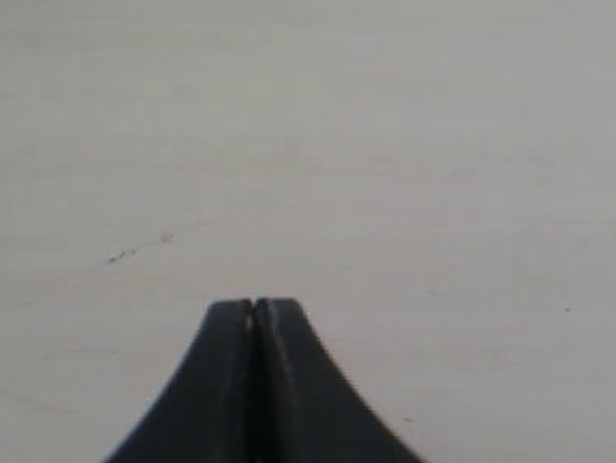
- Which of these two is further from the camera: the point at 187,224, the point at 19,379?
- The point at 187,224
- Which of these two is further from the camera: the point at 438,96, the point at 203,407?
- The point at 438,96
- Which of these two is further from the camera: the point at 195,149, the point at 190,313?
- The point at 195,149
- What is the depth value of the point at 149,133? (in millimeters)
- About 450 mm
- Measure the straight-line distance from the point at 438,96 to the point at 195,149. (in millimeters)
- About 169 mm
